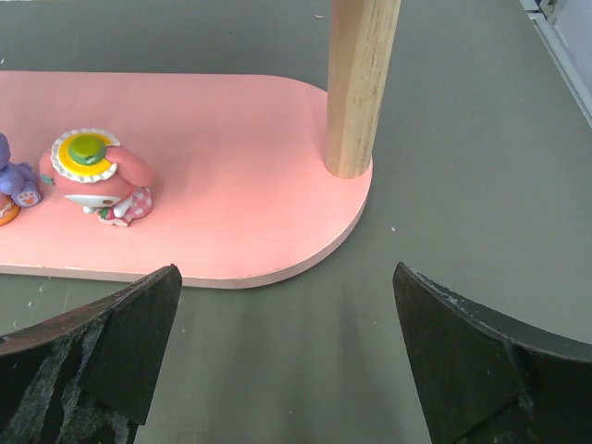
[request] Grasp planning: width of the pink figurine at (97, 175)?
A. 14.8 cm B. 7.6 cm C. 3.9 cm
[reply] C.
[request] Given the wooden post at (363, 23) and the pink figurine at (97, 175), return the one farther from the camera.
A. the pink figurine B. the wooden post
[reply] A.
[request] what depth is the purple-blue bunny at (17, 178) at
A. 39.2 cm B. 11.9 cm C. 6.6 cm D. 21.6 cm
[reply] D.
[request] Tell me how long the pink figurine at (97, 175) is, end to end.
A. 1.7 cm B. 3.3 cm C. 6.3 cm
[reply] C.
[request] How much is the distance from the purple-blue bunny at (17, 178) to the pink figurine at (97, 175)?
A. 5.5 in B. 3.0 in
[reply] B.
